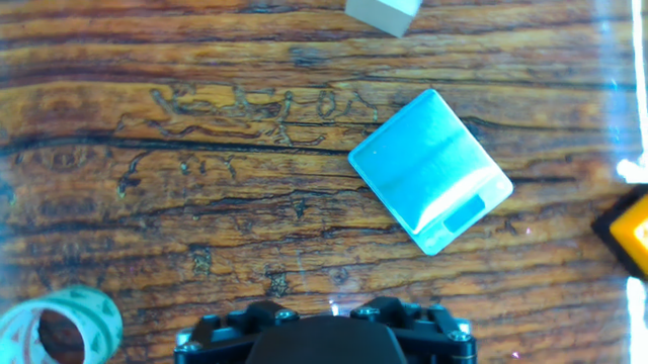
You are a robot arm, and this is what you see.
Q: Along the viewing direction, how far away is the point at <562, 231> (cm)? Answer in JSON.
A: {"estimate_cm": 44.1}
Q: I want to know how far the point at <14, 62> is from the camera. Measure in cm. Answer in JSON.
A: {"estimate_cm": 43.0}
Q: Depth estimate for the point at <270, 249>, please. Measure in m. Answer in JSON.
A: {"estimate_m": 0.438}
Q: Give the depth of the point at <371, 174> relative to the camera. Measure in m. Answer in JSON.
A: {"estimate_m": 0.430}
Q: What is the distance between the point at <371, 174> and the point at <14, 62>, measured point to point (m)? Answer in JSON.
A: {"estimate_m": 0.352}
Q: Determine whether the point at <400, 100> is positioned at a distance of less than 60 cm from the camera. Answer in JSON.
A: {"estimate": true}
